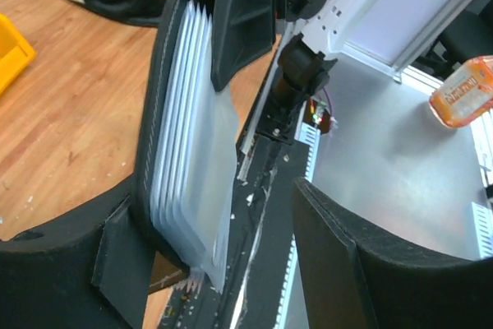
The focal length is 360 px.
Find: distance between gripper tips and the black cover at (158, 99). 52 mm
